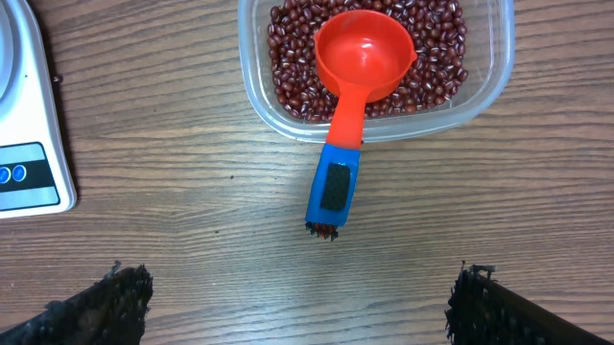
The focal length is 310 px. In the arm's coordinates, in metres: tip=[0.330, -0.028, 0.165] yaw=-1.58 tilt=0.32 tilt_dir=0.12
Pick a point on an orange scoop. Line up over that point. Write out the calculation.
Orange scoop: pixel (366, 53)
Spot straight below the gripper: (310, 220)
Error right in the image: about 0.037 m
Error up in the image: about 0.107 m
Image right, in the arm's axes = (cos(yaw), sin(yaw)) = (cos(-1.58), sin(-1.58)) = (-0.009, -1.000)
Image up, in the arm's axes = (-sin(yaw), cos(yaw)) = (1.000, -0.009)
Move = error right * image right + error up * image up = 0.037 * (-0.009, -1.000) + 0.107 * (1.000, -0.009) = (0.107, -0.038) m
New position = tip + move = (0.330, -0.028) + (0.107, -0.038) = (0.437, -0.066) m
Distance to move = sqrt(0.107^2 + (-0.038)^2) = 0.114 m
Lined up before moving (within 0.02 m)? 0.114 >= 0.02, so no
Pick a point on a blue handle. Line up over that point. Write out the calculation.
Blue handle: pixel (340, 156)
Spot straight below the gripper: (310, 220)
Error right in the image: about 0.016 m
Error up in the image: about 0.035 m
Image right, in the arm's axes = (cos(yaw), sin(yaw)) = (cos(-1.58), sin(-1.58)) = (-0.009, -1.000)
Image up, in the arm's axes = (-sin(yaw), cos(yaw)) = (1.000, -0.009)
Move = error right * image right + error up * image up = 0.016 * (-0.009, -1.000) + 0.035 * (1.000, -0.009) = (0.035, -0.016) m
New position = tip + move = (0.330, -0.028) + (0.035, -0.016) = (0.365, -0.044) m
Distance to move = sqrt(0.035^2 + (-0.016)^2) = 0.038 m
Lined up before moving (within 0.02 m)? 0.038 >= 0.02, so no
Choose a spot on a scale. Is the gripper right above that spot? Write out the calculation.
Scale: pixel (36, 187)
Spot straight below the gripper: (310, 220)
Error right in the image: about -0.236 m
Error up in the image: about 0.001 m
Image right, in the arm's axes = (cos(yaw), sin(yaw)) = (cos(-1.58), sin(-1.58)) = (-0.009, -1.000)
Image up, in the arm's axes = (-sin(yaw), cos(yaw)) = (1.000, -0.009)
Move = error right * image right + error up * image up = -0.236 * (-0.009, -1.000) + 0.001 * (1.000, -0.009) = (0.003, 0.236) m
New position = tip + move = (0.330, -0.028) + (0.003, 0.236) = (0.333, 0.208) m
Distance to move = sqrt(0.003^2 + 0.236^2) = 0.236 m
Lined up (within 0.02 m)? 0.236 >= 0.02, so no
